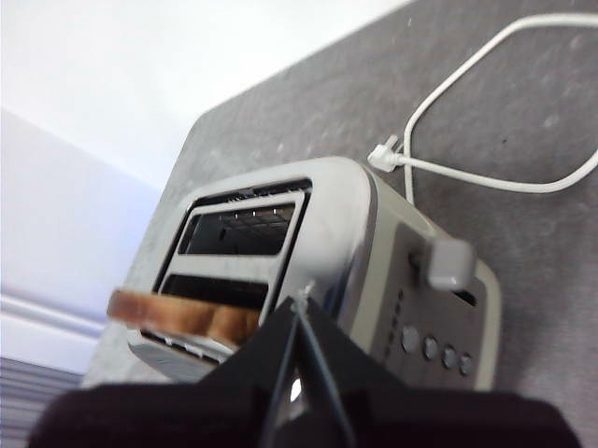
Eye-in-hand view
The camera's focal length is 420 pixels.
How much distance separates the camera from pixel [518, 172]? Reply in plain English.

The depth is 0.370 meters.

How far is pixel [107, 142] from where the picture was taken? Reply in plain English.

Somewhere near 1.413 meters.

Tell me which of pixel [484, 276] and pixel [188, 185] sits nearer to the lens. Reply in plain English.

Pixel [484, 276] is nearer the lens.

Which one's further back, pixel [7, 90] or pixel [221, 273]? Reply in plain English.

That would be pixel [7, 90].

